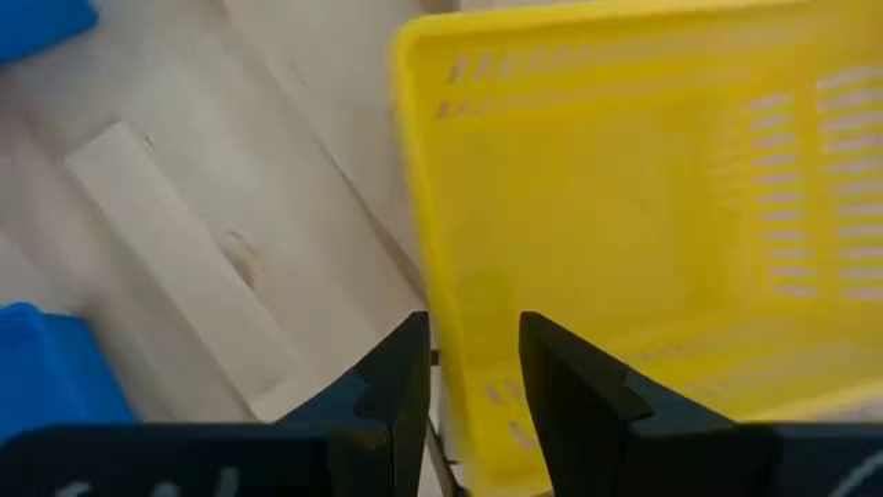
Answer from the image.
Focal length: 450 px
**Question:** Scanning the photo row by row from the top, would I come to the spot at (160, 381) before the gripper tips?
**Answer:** No.

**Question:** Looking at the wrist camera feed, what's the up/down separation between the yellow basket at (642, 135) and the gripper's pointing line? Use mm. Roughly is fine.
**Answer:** Up 32 mm.

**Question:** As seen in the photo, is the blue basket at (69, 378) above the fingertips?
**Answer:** No.

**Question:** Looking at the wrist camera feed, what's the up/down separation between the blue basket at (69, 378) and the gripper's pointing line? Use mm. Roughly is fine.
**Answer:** Down 82 mm.

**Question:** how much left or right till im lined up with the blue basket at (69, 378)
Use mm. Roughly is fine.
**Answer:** Left 196 mm.

